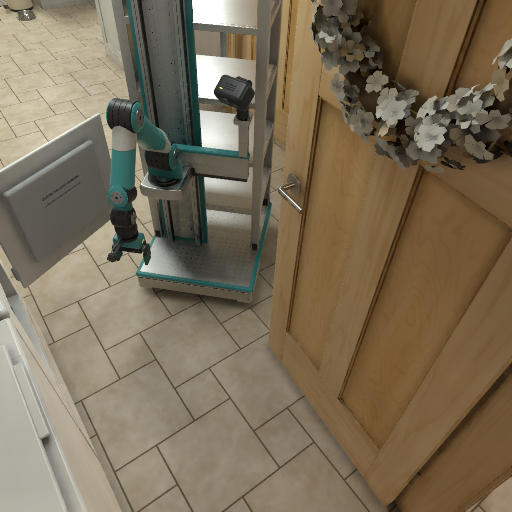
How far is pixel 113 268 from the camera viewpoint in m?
2.26

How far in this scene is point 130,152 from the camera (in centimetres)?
132.8

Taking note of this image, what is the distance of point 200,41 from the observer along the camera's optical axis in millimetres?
3030

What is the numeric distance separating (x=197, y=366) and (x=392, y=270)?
110.8 centimetres

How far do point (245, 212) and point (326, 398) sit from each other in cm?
87.8

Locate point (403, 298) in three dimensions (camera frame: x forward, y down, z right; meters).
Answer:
(1.042, 0.101, 0.349)

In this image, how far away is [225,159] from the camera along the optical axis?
1744 millimetres

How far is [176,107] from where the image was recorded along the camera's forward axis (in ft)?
5.53

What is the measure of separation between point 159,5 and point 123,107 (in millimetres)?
427

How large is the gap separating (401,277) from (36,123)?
10.203ft

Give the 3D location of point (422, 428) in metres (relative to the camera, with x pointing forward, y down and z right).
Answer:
(1.146, 0.449, 0.433)

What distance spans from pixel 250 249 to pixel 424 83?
148.0 cm

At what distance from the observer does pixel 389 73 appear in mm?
838

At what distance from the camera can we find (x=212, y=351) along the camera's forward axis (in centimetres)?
193.5

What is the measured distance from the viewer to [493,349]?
84.4cm

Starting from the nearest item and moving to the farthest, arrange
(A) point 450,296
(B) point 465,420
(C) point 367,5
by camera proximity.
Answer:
(C) point 367,5 < (A) point 450,296 < (B) point 465,420

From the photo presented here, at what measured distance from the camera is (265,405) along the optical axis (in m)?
1.77

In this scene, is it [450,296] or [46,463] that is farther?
[450,296]

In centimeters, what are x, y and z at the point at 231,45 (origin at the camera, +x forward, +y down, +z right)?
(303.8, -145.3, -16.9)

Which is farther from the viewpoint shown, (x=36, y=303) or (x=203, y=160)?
(x=36, y=303)

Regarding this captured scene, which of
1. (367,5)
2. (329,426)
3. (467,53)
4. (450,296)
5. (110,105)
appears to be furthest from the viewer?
(329,426)

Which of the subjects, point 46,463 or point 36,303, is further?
point 36,303

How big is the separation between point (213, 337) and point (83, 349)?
56.7 centimetres
